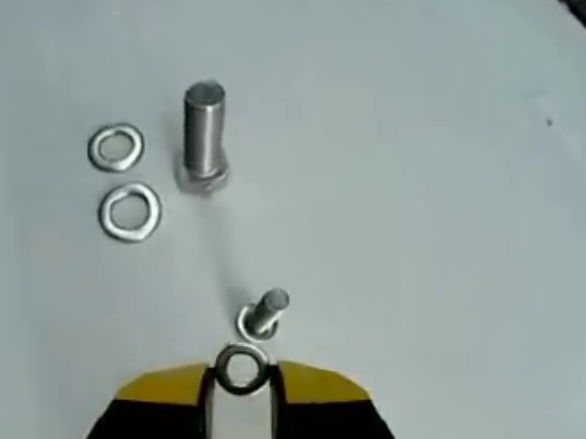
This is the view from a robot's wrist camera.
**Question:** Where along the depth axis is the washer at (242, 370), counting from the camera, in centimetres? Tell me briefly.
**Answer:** The washer at (242, 370) has a depth from the camera of 17.3 cm.

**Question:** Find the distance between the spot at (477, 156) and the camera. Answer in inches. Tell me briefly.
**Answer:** From the lens, the spot at (477, 156) is about 11.2 in away.

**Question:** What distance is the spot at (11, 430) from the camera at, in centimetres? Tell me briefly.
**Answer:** Looking through the camera, the spot at (11, 430) is about 12.8 cm away.

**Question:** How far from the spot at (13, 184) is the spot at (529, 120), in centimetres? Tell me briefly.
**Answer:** The distance separating the spot at (529, 120) and the spot at (13, 184) is roughly 46.1 cm.

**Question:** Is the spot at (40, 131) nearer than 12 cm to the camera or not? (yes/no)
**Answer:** No.

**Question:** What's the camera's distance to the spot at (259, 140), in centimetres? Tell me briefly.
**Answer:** In camera coordinates, the spot at (259, 140) has a depth of 23.8 cm.

